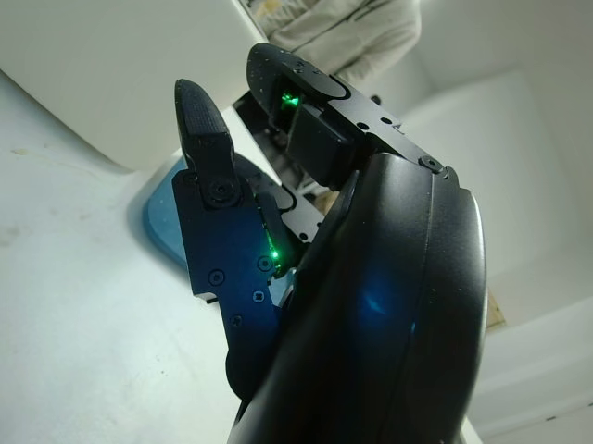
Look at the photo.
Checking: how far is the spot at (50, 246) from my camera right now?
Roughly 6.2 inches
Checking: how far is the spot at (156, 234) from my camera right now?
Roughly 8.5 inches
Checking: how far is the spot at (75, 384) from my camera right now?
Roughly 5.5 inches
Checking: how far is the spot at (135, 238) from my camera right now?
Roughly 8.1 inches
